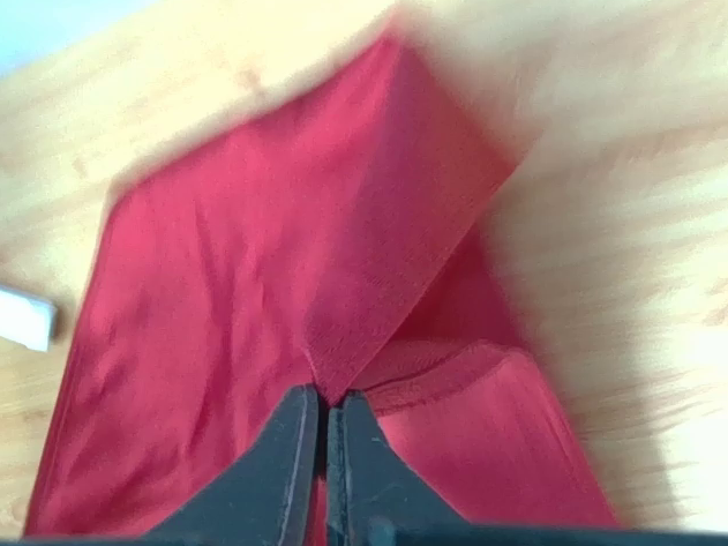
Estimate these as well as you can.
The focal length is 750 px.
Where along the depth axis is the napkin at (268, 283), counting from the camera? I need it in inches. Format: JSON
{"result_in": 17.7}
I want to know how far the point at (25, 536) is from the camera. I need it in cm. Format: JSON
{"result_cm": 52.6}
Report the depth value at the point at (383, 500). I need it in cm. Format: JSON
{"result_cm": 8.7}
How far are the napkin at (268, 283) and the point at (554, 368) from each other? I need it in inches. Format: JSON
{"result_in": 6.8}
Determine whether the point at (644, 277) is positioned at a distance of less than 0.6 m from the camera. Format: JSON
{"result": true}
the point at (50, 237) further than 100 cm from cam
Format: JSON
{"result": false}
